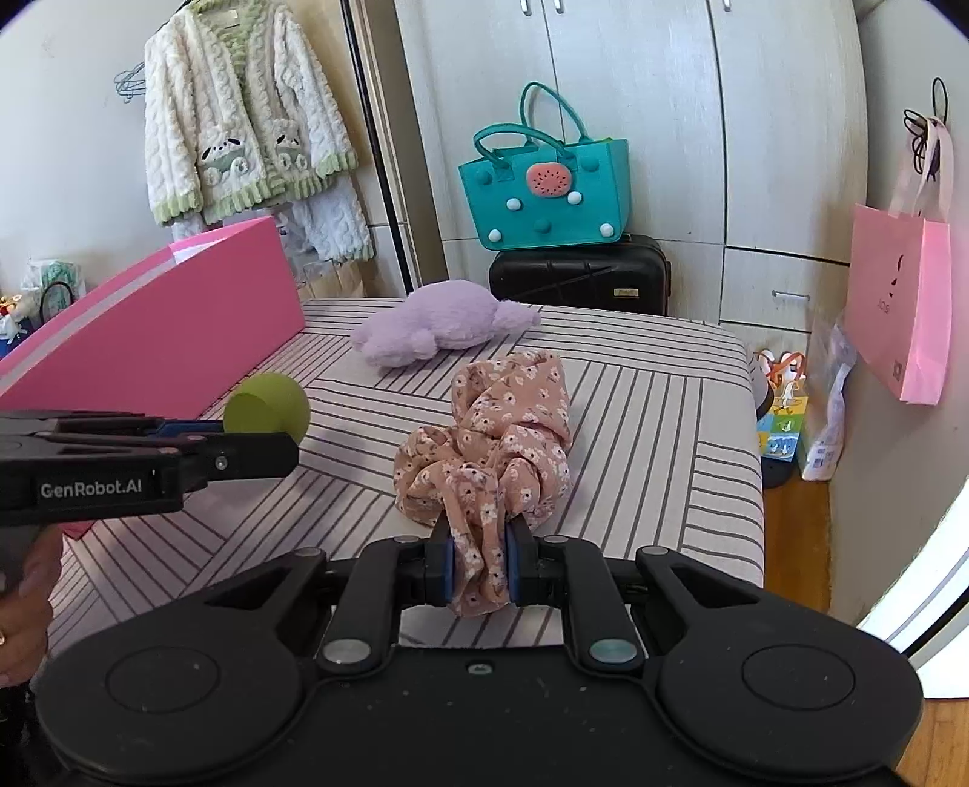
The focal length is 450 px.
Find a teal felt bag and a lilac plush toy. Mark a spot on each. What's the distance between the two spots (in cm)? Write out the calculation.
Teal felt bag: pixel (533, 195), depth ≈ 79.2 cm
Lilac plush toy: pixel (446, 315), depth ≈ 29.2 cm
Difference across the image ≈ 38.7 cm
Depth difference = 79.2 − 29.2 = 50.0 cm
Straight-line distance = √(difference across the image² + depth difference²) = √(38.7² + 50.0²) = 63.2 cm
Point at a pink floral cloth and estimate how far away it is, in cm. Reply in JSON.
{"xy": [506, 441], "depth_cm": 14.7}
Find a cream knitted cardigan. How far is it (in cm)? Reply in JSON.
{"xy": [243, 124], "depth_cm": 82.8}
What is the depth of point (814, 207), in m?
0.697
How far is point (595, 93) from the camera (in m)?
0.754
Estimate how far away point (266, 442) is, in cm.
16.0
